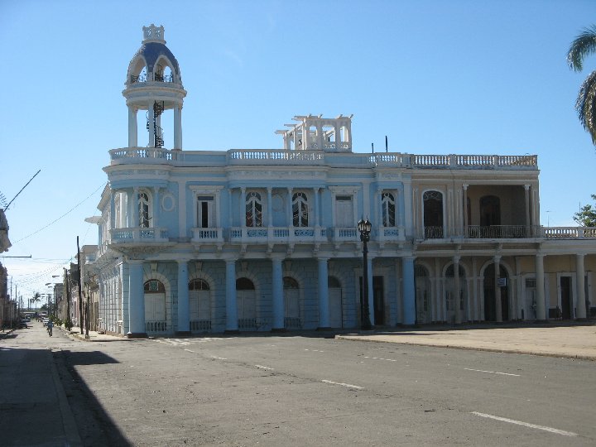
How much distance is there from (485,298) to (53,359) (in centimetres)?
3216

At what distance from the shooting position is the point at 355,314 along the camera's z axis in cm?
4997

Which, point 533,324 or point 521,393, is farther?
point 533,324

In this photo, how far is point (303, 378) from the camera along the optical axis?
17219mm

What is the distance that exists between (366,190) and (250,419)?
38.3 m

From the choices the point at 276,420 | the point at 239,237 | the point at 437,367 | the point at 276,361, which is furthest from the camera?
the point at 239,237

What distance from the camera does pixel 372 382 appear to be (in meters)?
15.9

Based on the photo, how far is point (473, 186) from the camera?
53.0 metres

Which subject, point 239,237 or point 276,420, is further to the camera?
point 239,237

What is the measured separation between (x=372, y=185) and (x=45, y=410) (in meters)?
37.8

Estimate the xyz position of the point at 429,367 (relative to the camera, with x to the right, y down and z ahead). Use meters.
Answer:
(2.93, 3.21, 19.03)

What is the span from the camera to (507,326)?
4666 cm

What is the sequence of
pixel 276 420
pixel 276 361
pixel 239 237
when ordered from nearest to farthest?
pixel 276 420 → pixel 276 361 → pixel 239 237

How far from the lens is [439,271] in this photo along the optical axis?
171 ft

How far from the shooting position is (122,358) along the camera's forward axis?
1070 inches

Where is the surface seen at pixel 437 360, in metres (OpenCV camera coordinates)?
(3.44, 3.38, 21.02)

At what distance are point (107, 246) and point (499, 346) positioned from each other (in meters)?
32.9

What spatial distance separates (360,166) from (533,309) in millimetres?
14374

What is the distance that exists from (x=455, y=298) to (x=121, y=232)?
20.3 m

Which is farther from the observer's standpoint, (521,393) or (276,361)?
(276,361)

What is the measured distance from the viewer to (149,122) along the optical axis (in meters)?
48.6

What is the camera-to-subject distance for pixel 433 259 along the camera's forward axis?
51.8m

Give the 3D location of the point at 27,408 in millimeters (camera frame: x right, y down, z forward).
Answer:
(-4299, 2943, 13555)
